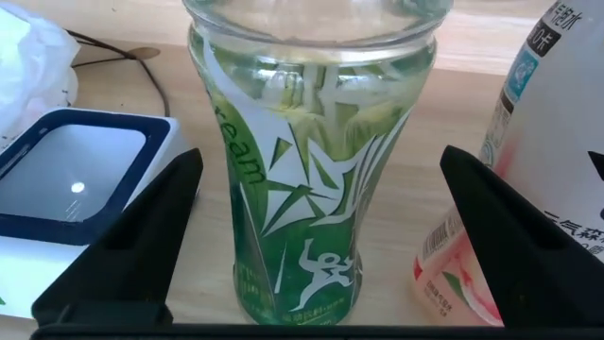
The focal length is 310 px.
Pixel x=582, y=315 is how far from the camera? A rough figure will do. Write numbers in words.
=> sixty-three millimetres
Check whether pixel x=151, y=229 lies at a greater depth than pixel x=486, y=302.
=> no
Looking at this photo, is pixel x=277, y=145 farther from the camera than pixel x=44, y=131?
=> no
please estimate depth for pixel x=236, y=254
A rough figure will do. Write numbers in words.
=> one hundred forty-five millimetres
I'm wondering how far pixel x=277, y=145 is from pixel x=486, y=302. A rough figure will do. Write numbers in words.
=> one hundred twenty-four millimetres
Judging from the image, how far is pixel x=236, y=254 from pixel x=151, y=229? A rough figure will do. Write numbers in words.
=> sixty-eight millimetres
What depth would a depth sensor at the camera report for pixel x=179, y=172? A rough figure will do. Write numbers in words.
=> one hundred three millimetres
